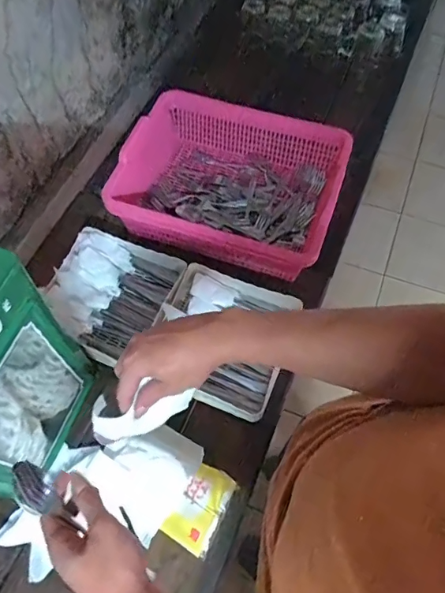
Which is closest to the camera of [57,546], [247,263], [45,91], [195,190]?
[57,546]

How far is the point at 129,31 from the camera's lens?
74.00 inches

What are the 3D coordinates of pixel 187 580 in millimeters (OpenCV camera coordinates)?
(-48, 389, 632)

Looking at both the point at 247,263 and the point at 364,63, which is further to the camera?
the point at 364,63

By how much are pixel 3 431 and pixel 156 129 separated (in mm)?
617

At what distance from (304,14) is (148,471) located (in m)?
1.079

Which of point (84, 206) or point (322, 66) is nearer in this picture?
point (84, 206)

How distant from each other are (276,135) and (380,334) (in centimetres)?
62.3

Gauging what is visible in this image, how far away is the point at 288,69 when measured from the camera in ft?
4.437

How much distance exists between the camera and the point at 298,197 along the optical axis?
918mm

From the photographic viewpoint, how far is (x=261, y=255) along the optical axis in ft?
2.578

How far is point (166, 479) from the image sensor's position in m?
0.679

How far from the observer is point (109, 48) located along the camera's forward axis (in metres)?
1.801

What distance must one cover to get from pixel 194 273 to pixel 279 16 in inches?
30.83

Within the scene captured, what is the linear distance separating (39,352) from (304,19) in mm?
1001

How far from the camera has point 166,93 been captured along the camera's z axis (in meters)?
0.920

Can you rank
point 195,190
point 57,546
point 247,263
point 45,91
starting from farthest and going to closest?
point 45,91, point 195,190, point 247,263, point 57,546

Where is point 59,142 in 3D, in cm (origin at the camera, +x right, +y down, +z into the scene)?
(-60.4, -57.2, 171.3)

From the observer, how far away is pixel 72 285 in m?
0.805

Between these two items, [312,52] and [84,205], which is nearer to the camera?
[84,205]

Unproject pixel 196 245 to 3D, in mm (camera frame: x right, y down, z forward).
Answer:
(-47, -92, 838)

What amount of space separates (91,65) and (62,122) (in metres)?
0.266

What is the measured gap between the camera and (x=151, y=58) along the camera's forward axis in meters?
2.054
